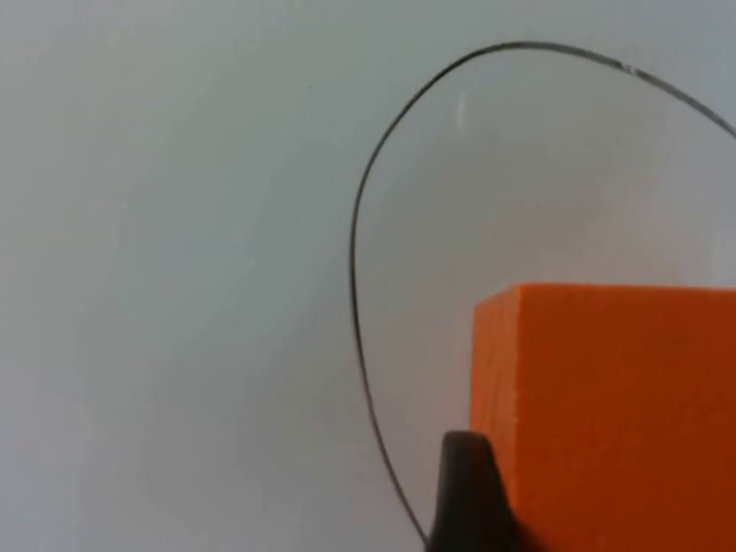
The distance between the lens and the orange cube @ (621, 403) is 88 mm.
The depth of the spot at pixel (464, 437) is 114 mm.
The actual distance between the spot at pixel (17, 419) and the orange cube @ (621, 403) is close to 122 mm.
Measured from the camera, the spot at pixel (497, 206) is 143 mm away.
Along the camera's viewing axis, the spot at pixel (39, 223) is 149 mm out.
